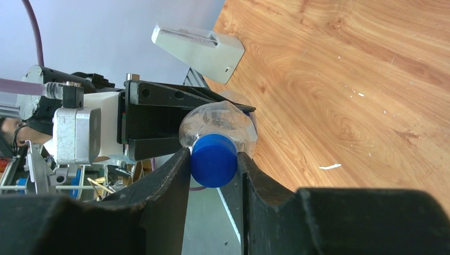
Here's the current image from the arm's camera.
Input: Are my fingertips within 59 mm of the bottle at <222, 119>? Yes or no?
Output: Yes.
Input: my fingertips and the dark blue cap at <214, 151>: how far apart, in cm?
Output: 1.6 cm.
